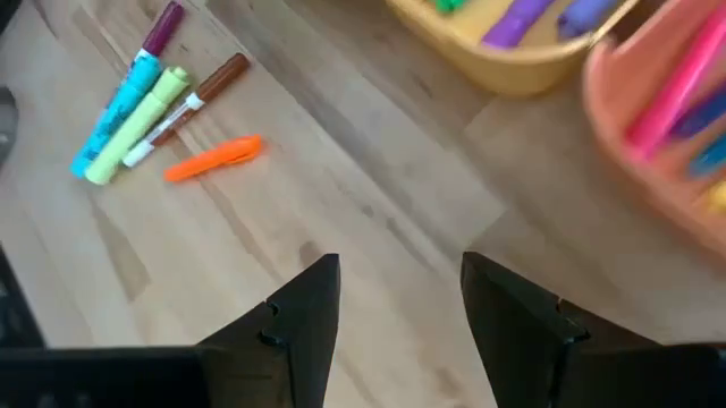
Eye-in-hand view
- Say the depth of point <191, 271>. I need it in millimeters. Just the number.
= 276
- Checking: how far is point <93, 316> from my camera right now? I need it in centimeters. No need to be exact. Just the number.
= 31
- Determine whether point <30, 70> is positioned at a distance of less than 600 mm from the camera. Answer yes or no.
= Yes
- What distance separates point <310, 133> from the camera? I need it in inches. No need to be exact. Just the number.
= 10
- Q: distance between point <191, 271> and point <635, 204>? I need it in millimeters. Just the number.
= 285
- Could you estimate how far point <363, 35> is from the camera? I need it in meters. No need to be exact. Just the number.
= 0.24
